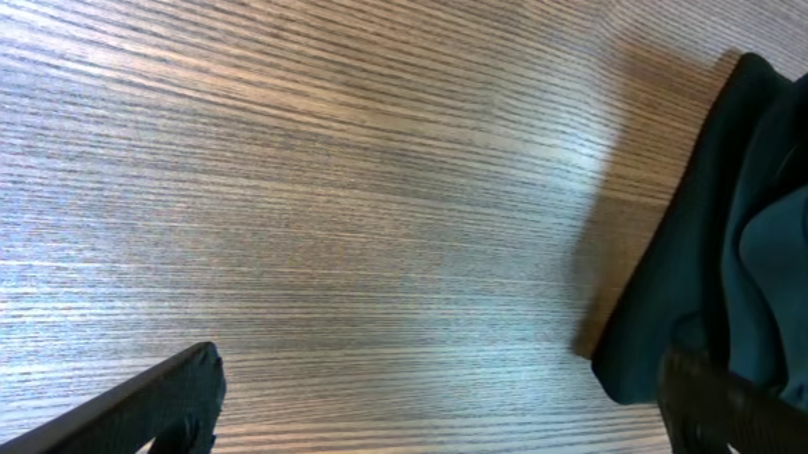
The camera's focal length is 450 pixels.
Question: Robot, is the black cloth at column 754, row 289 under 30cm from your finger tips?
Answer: yes

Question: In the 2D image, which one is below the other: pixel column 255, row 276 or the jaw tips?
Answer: the jaw tips

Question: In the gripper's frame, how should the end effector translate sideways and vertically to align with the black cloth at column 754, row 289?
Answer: right by 17.5cm and down by 8.0cm

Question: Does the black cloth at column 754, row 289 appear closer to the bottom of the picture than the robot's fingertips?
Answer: no

